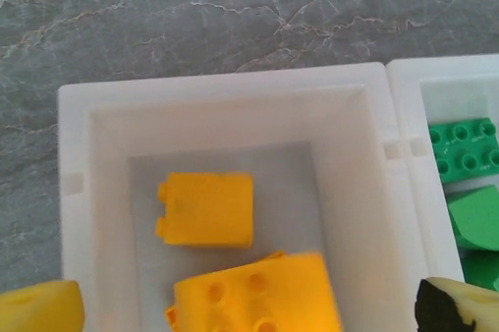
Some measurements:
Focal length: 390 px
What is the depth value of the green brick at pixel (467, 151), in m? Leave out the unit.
0.202
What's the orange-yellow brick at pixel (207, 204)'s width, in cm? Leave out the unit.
3.9
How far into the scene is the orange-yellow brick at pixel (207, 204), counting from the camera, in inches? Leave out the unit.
6.8
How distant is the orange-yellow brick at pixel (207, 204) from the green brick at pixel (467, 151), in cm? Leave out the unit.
13.9
